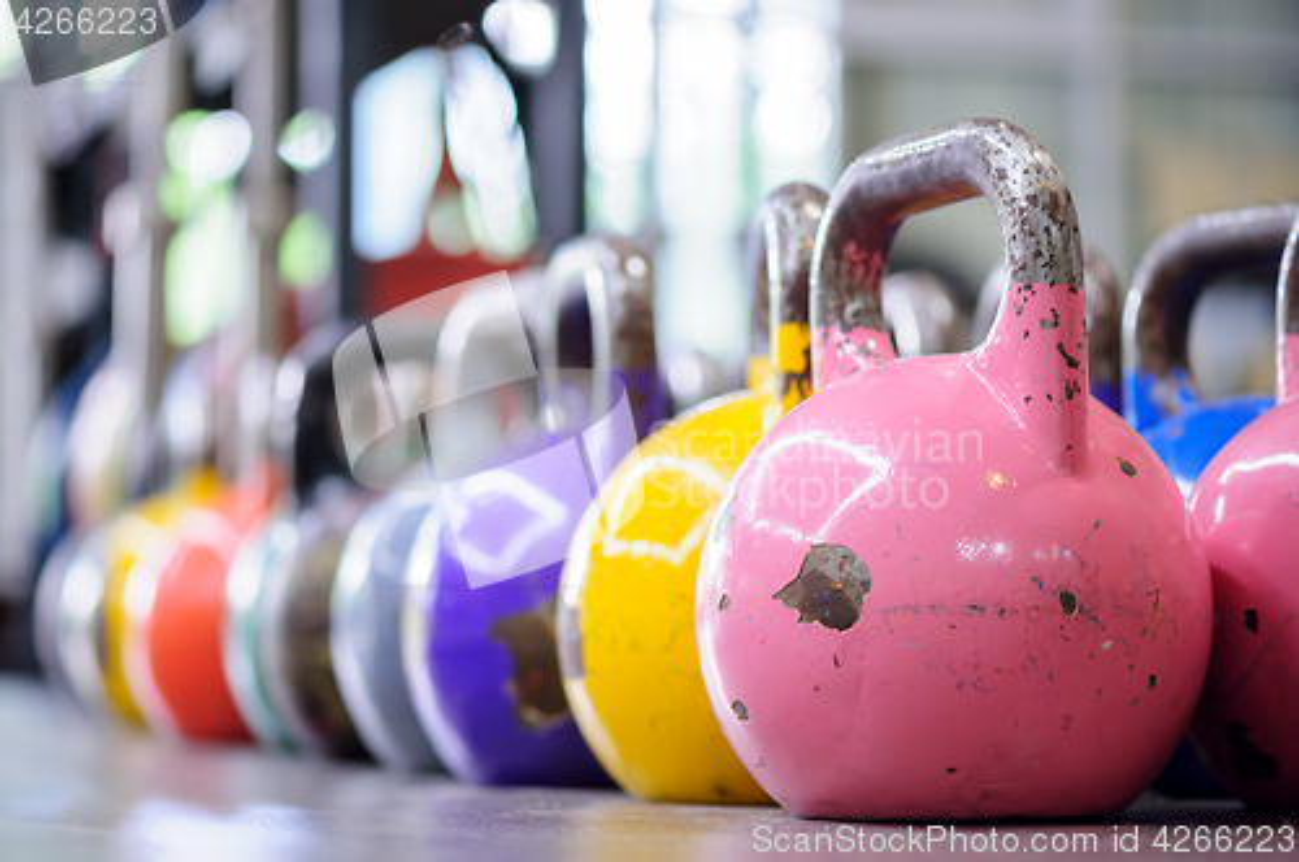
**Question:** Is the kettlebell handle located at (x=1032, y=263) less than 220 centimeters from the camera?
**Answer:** yes

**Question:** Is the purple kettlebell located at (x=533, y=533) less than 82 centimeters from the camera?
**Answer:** no

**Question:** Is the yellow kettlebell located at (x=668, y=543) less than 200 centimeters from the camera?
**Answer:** yes

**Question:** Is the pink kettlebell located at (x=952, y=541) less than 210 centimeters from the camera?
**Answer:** yes

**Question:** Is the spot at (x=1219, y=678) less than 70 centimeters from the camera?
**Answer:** no

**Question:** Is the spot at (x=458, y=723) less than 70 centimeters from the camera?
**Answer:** no

